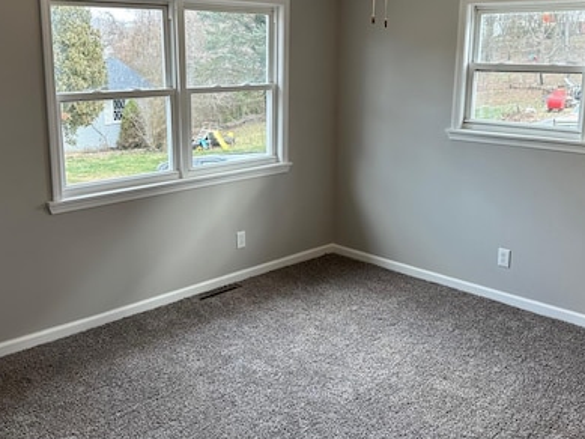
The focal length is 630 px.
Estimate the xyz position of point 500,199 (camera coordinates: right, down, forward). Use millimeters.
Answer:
(1381, -137, 4219)

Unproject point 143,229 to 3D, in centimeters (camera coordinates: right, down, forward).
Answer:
(-95, 6, 405)

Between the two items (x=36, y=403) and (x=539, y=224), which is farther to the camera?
(x=539, y=224)

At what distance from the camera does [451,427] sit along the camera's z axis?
2932mm

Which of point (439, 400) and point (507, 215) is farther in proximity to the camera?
point (507, 215)

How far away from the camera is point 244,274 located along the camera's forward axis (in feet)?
15.5

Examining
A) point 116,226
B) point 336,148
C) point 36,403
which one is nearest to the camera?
point 36,403

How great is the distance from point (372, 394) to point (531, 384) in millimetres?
838

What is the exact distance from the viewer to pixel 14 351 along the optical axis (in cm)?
359

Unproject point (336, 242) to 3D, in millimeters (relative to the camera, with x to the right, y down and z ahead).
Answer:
(368, 194, 5365)

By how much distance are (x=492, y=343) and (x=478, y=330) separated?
0.60ft

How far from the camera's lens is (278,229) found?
4930mm

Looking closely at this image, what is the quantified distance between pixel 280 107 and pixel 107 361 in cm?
220

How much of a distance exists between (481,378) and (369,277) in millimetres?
1554

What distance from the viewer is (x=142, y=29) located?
3.85m

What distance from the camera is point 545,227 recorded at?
13.3ft

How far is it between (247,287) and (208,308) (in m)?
0.45

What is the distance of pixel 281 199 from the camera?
192 inches

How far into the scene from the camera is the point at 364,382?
3319mm

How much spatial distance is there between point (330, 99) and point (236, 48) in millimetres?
950

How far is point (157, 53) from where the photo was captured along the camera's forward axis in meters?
3.96

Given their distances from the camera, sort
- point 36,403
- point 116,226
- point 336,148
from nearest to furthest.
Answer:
point 36,403
point 116,226
point 336,148
